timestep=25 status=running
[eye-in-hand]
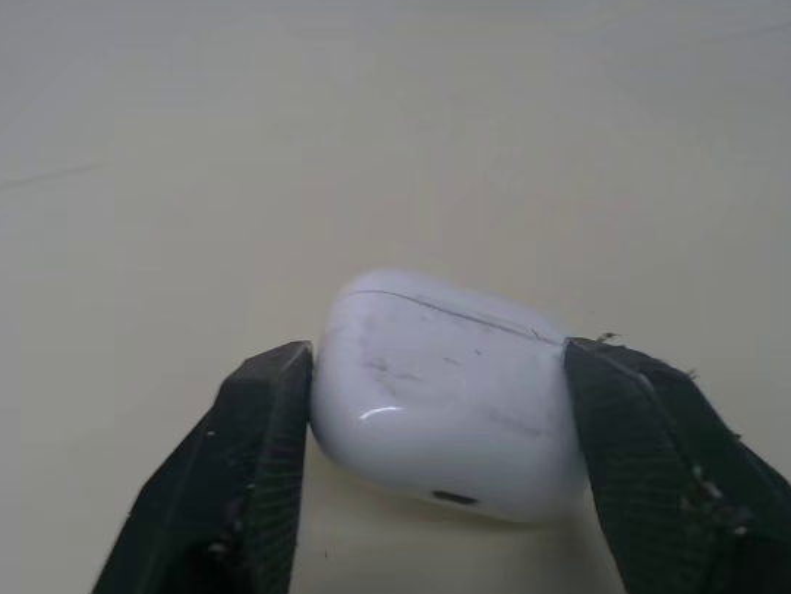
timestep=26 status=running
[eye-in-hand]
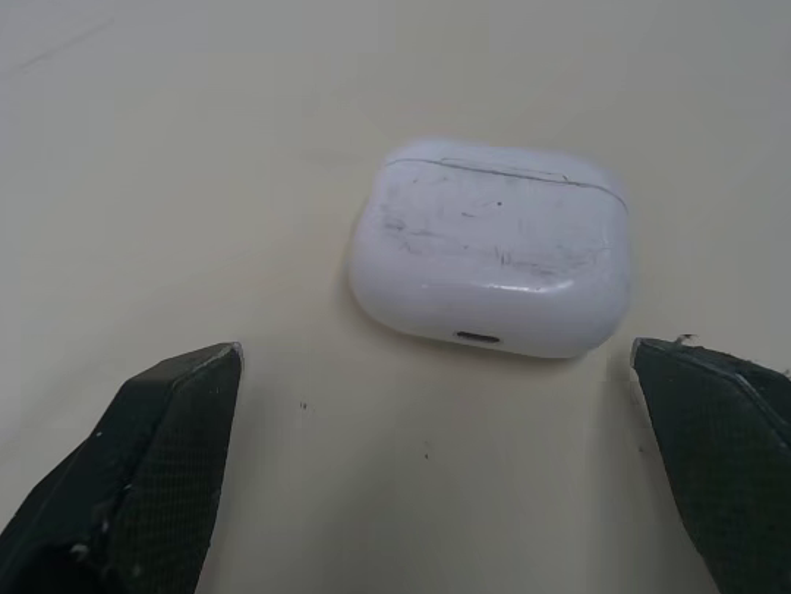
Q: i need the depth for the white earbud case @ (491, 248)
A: About 4.0 inches
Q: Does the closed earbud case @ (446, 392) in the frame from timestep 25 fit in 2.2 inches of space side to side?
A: Yes
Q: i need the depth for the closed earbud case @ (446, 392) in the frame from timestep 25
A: About 3.6 inches
